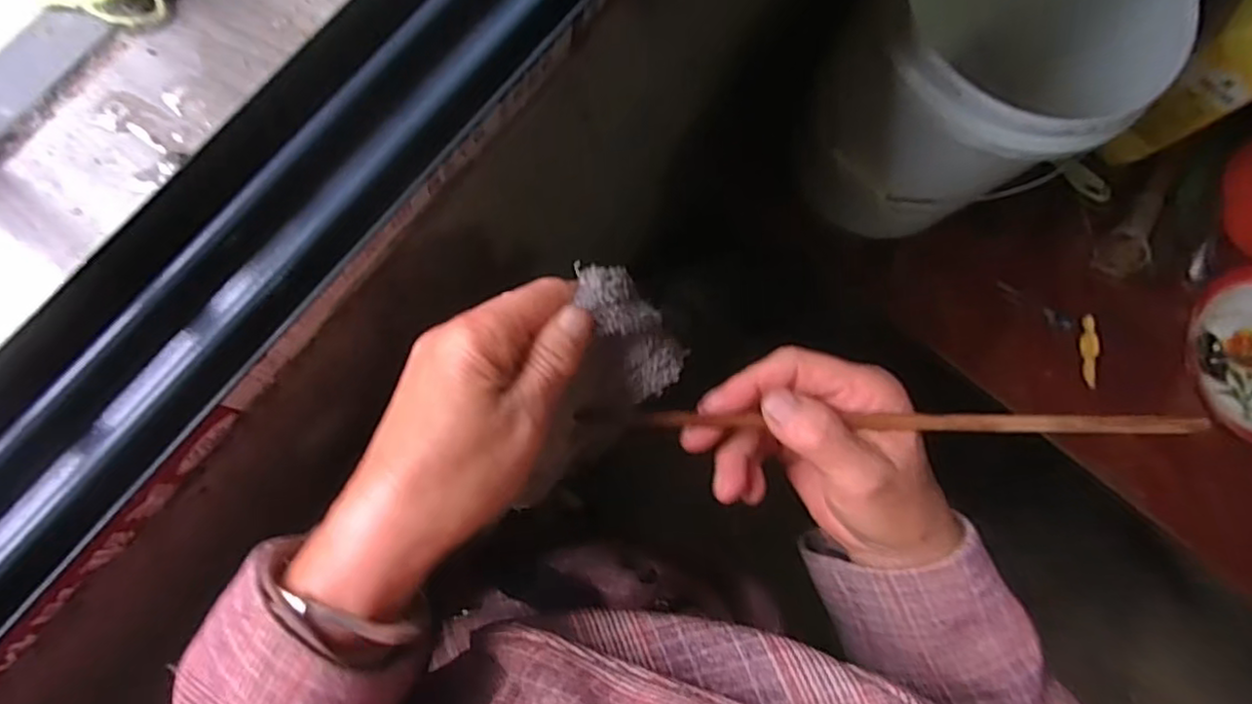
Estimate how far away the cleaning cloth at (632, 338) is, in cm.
28.8
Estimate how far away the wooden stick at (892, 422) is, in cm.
28.9
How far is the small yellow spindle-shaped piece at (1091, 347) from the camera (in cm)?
79.2
